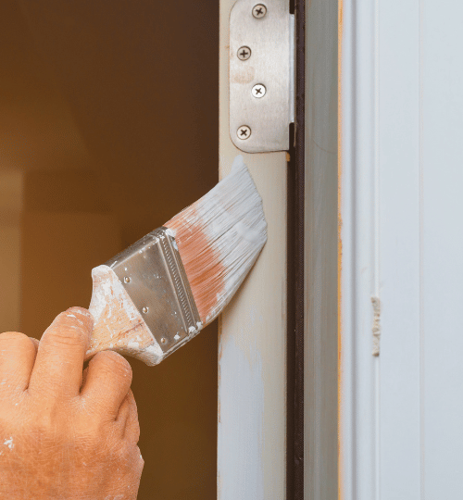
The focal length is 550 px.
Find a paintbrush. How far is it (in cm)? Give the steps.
Location: (179, 272)
Opposite edges: (86, 357), (258, 194)
Apparent size = sqrt((258 - 86)^2 + (357 - 194)^2) = 237 px
Real size: about 14.9 cm
Distance from the camera = focal length * real size / apparent size = 550 * 14.9 / 237 = 34.6 cm
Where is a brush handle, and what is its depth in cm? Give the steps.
Location: (118, 321)
Opposite edges: (92, 270), (149, 365)
Apparent size = sqrt((149 - 92)^2 + (365 - 270)^2) = 111 px
Real size: about 6.8 cm
Distance from the camera = focal length * real size / apparent size = 550 * 6.8 / 111 = 33.7 cm
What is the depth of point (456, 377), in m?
0.240
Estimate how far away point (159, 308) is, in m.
0.336
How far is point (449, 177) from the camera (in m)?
0.243
